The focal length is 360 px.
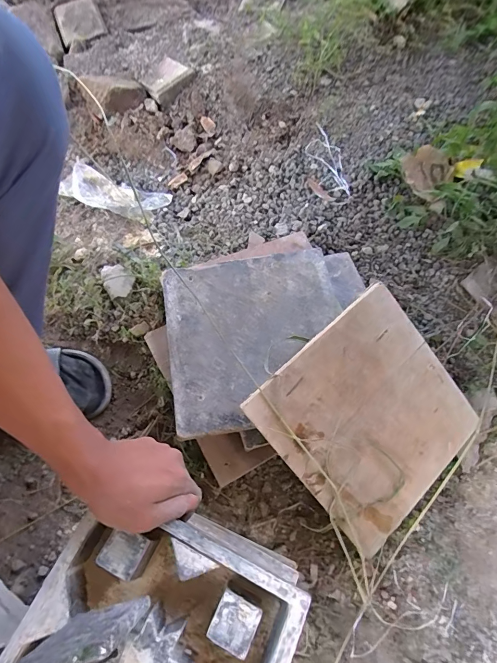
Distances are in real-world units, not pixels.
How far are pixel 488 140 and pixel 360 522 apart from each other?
2.166ft

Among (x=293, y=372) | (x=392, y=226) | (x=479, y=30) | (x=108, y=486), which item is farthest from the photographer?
(x=479, y=30)

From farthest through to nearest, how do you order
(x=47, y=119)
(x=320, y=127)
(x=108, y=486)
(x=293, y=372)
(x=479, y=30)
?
(x=479, y=30)
(x=320, y=127)
(x=293, y=372)
(x=108, y=486)
(x=47, y=119)

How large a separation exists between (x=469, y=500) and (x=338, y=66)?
828mm

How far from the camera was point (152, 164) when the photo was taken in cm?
74.9

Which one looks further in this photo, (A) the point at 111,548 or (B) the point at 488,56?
(B) the point at 488,56

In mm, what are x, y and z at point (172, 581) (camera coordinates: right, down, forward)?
(-79, 261, 375)

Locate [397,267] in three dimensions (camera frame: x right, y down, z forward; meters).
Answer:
(0.259, -0.111, 0.626)

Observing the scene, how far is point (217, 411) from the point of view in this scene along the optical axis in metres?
0.461

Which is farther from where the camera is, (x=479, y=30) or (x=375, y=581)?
(x=479, y=30)

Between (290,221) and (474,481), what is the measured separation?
0.492 m

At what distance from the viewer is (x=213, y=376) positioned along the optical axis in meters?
0.480

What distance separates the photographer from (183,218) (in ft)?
2.237

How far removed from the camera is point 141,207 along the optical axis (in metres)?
0.682

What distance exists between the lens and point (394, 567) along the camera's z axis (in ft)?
1.461

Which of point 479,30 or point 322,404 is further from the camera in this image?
point 479,30

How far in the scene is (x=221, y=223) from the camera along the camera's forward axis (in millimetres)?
665

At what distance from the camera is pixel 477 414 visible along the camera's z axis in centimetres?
50.7

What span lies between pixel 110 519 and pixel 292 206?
1.841ft

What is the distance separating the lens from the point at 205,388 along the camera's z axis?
47.3 centimetres

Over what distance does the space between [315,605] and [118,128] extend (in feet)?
2.959

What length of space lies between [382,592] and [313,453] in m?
0.191

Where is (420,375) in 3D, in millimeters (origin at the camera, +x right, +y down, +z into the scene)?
(226, 57, 470)
